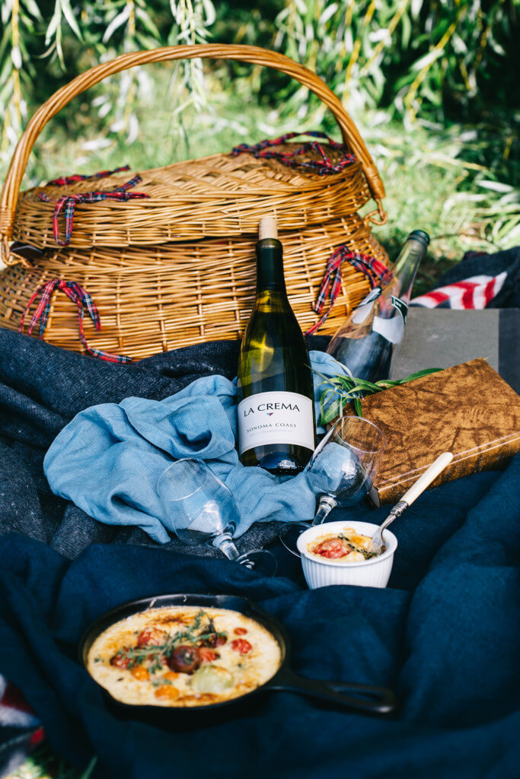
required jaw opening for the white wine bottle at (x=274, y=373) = 84 millimetres
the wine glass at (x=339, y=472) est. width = 65 millimetres
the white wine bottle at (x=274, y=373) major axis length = 298 millimetres
